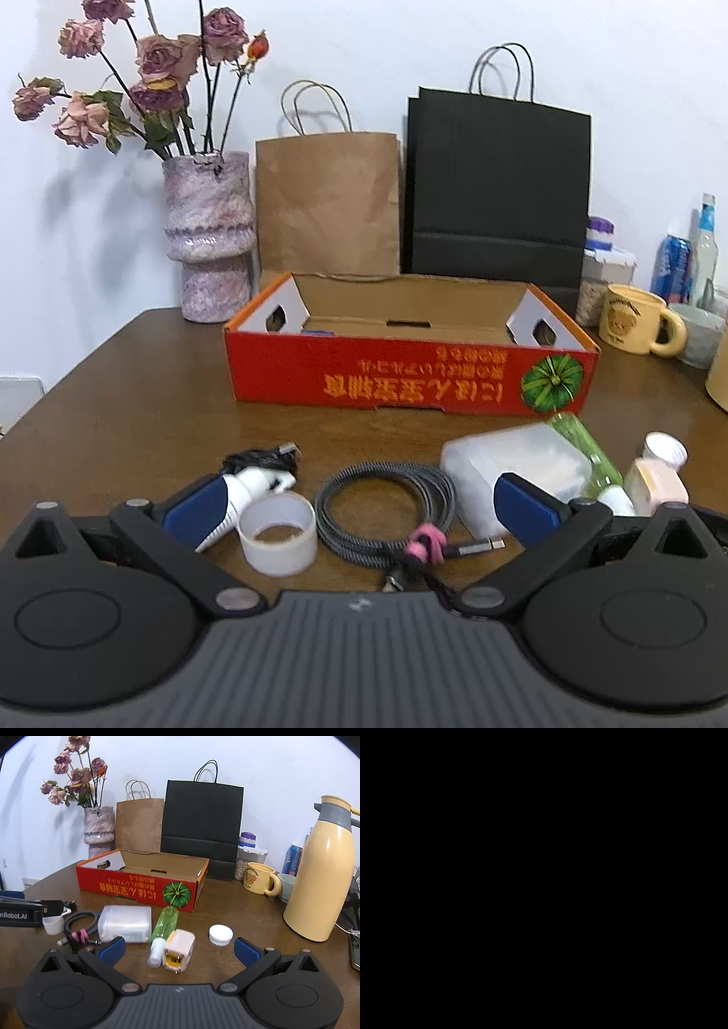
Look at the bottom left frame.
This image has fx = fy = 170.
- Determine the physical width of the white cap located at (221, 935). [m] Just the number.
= 0.043
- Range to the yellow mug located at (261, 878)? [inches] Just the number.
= 18.2
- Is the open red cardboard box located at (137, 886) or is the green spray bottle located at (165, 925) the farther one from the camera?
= open red cardboard box
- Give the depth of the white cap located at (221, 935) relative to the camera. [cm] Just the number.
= 27.2
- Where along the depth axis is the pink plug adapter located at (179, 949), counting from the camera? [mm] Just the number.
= 205
